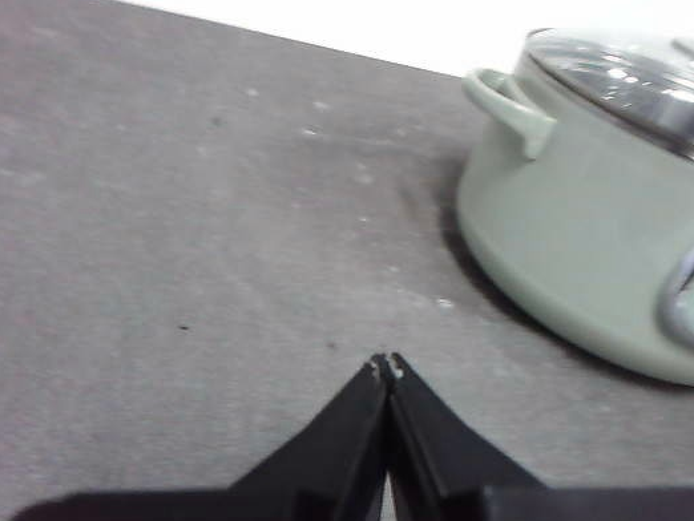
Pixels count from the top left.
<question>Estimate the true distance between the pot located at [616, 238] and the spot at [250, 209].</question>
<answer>22.7 centimeters</answer>
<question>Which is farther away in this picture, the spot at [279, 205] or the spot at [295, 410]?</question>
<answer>the spot at [279, 205]</answer>
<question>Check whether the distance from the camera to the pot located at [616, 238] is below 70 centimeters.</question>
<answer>yes</answer>
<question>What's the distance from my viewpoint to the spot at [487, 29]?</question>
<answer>76.7 centimeters</answer>
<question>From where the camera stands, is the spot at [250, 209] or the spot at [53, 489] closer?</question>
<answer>the spot at [53, 489]</answer>
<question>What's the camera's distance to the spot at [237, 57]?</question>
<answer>63.1 centimeters</answer>
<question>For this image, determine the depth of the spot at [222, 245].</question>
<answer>36.6 centimeters</answer>
